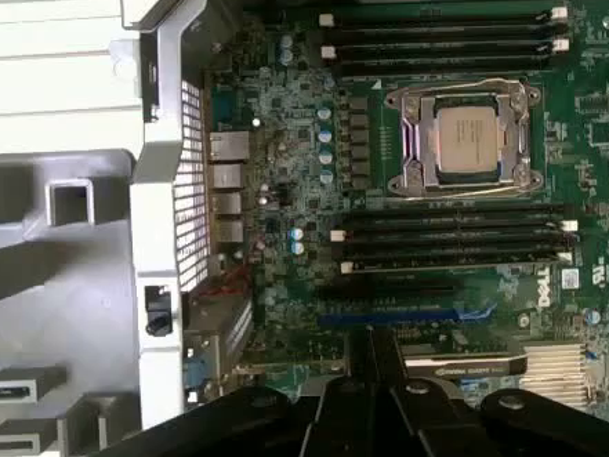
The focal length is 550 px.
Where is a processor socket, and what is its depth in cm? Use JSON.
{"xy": [464, 130], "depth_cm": 34.9}
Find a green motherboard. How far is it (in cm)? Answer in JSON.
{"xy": [532, 285], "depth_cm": 35.8}
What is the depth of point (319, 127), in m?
0.356
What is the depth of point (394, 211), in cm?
35.4
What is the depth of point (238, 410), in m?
0.098
